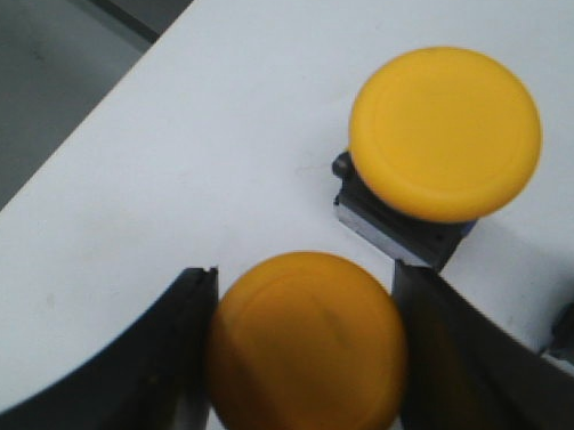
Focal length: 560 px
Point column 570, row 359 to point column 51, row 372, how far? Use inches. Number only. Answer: 5.9
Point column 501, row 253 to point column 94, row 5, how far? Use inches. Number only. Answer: 43.9
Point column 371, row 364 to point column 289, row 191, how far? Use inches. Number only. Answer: 3.7
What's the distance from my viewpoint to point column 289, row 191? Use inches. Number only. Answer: 7.4
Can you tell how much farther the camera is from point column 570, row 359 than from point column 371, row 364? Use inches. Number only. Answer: 1.7
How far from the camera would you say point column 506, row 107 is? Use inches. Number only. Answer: 4.4
